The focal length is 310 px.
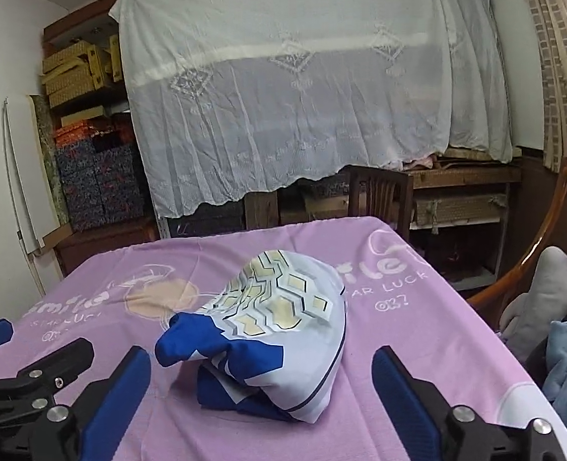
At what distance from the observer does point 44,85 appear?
4.136 ft

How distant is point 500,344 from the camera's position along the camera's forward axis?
0.308 m

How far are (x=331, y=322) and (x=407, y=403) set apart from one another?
26.2 cm

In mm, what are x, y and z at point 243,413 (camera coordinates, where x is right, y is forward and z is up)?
(-39, 275, -187)

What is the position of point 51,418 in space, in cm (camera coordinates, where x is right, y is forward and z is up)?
(-6.1, 5.3, -4.8)

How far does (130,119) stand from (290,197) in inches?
41.51

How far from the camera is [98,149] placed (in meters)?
1.413

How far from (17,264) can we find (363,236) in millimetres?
1511

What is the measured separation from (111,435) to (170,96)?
4.389 feet

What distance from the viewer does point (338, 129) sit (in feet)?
4.179

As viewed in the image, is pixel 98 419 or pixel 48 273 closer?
pixel 98 419

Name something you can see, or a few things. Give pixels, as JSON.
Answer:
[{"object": "wooden chair", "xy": [537, 251]}]

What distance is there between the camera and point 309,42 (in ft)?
3.800

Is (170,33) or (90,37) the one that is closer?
(170,33)

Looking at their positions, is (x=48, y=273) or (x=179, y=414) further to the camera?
(x=48, y=273)

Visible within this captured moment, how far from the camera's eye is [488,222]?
4.396ft

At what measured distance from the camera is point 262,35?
1.138m

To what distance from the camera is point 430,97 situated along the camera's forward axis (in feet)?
3.936
